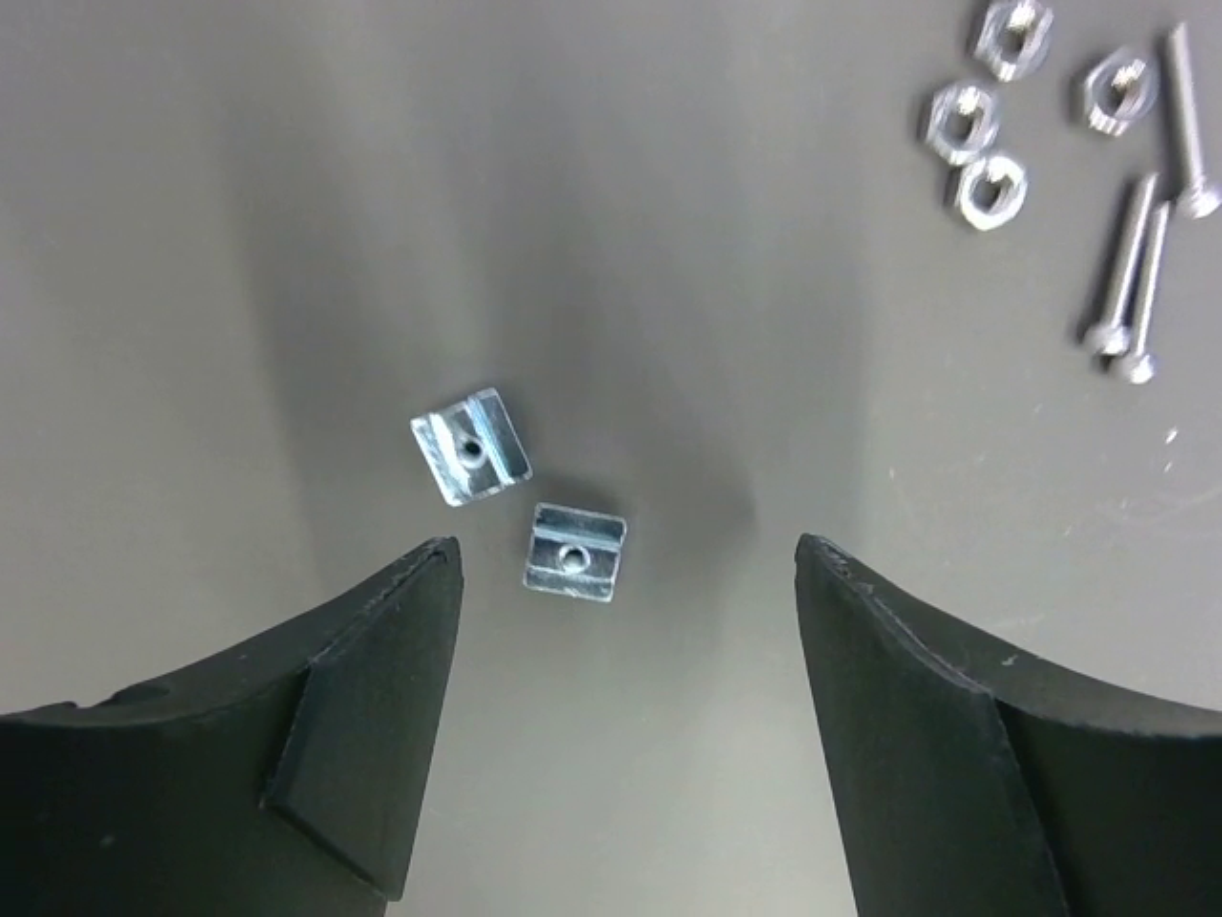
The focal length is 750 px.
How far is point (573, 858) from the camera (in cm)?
18.8
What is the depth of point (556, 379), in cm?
15.6
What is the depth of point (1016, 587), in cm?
17.2
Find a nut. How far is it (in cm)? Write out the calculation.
Position in the image: (965, 109)
Endpoints: (962, 83), (962, 163)
Apparent size = 163 − 83 = 80 px
True size ≈ 1.5 cm
Distance from the camera = focal length × true size / apparent size = 750 × 1.5 / 80 = 14.1 cm
